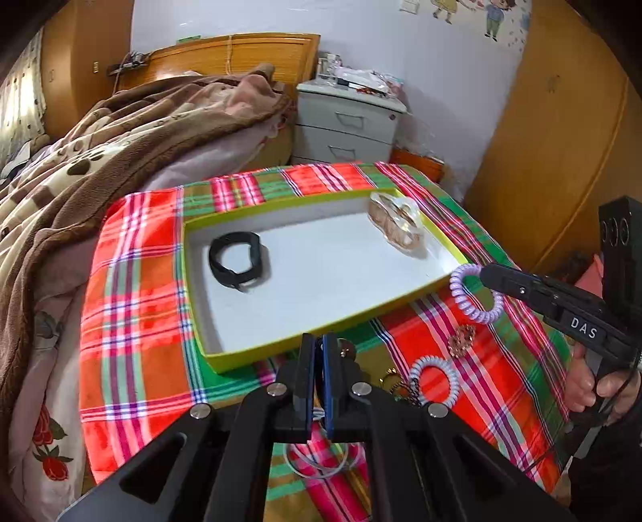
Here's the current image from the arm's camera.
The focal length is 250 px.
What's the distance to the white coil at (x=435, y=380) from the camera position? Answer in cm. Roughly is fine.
roughly 19 centimeters

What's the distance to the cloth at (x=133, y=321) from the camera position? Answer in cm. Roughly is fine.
roughly 18 centimeters

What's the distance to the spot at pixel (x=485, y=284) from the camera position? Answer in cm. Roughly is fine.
roughly 16 centimeters

